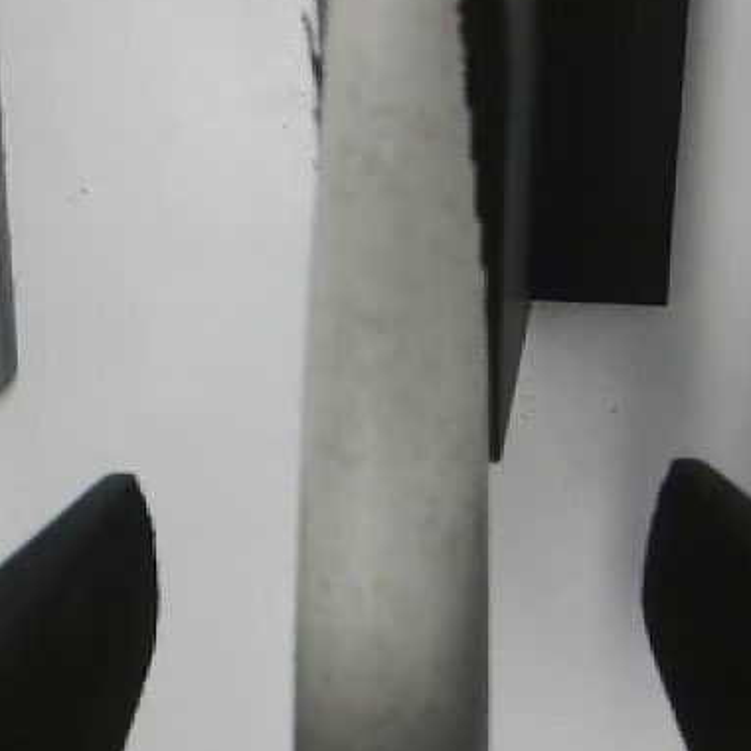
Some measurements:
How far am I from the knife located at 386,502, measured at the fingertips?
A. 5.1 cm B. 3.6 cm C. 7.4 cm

B.

